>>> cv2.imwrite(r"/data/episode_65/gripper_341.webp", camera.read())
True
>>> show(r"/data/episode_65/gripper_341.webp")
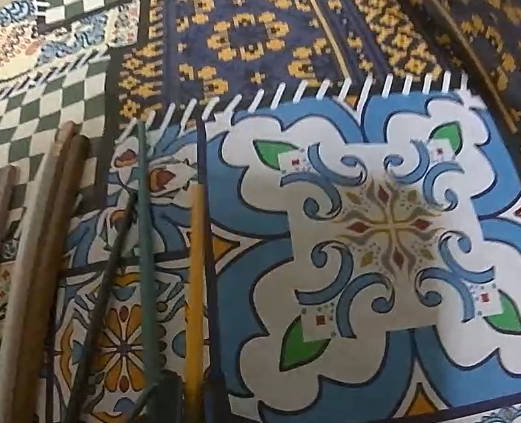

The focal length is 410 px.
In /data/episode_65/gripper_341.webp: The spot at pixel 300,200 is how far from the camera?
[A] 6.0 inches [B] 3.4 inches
[A]
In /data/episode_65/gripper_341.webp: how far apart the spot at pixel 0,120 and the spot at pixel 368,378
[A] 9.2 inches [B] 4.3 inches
[A]
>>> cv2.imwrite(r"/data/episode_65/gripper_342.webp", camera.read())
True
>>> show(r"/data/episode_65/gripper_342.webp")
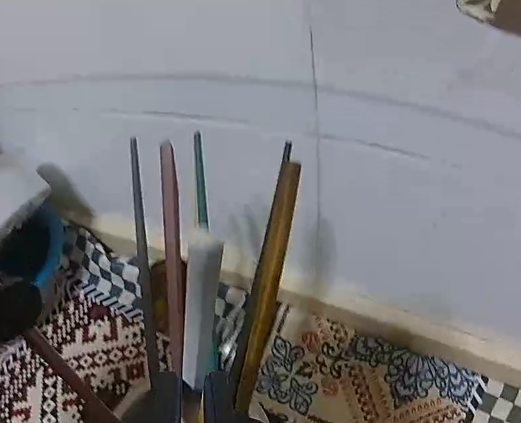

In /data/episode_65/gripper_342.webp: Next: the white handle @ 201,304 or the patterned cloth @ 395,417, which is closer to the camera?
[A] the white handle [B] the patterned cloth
[A]
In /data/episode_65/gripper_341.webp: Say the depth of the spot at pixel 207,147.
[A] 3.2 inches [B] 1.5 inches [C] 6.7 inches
[C]
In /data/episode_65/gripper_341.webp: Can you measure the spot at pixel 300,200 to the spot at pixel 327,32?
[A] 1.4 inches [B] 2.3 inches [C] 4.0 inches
[C]
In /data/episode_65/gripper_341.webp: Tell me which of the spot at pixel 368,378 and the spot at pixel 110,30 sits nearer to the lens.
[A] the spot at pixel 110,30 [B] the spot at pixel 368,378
[B]
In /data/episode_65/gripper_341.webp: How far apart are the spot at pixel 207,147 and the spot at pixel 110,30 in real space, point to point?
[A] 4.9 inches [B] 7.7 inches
[A]
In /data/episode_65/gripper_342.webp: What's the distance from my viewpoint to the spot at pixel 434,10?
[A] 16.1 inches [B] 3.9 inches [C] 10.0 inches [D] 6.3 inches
[D]
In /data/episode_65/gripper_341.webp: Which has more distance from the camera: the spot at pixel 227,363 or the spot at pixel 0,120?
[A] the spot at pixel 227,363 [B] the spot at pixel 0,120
[B]
